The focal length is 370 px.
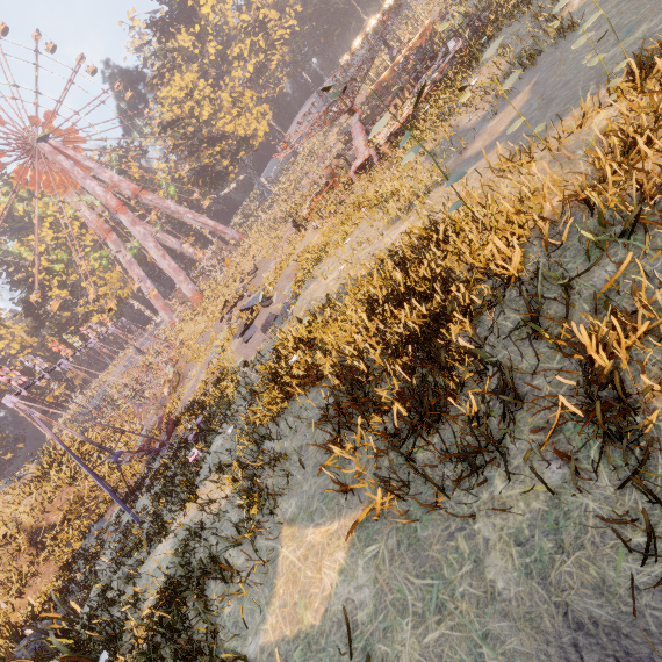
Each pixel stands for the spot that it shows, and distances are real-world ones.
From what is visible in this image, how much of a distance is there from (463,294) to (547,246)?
3.30 ft

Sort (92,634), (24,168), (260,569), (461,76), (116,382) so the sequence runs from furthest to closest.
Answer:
(116,382)
(24,168)
(461,76)
(92,634)
(260,569)

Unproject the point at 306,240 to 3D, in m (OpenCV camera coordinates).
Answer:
(-1.36, -4.82, 19.89)

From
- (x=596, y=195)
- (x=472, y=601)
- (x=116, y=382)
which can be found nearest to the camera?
(x=472, y=601)

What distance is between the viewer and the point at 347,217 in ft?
52.0

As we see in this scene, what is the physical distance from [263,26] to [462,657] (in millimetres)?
70720

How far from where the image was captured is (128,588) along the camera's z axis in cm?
725

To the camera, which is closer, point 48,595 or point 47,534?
point 48,595

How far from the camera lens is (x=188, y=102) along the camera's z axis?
44508mm

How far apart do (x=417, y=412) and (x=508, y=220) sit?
3170 millimetres

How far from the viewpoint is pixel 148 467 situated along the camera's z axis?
56.5ft

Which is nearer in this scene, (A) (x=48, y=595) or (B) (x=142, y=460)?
(A) (x=48, y=595)

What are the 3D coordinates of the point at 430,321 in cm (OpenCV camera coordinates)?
(125, -12, 475)

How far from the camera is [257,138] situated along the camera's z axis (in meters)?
51.5

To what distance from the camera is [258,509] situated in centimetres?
522

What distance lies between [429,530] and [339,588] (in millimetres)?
1107

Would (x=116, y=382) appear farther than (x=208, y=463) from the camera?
Yes

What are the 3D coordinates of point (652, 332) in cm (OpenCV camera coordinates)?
(247, 1, 296)

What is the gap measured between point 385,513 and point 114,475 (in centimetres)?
2198

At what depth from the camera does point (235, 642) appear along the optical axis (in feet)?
13.6

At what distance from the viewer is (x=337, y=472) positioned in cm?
470

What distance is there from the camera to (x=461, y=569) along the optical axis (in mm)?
2908

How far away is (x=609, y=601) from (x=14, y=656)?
53.0 feet
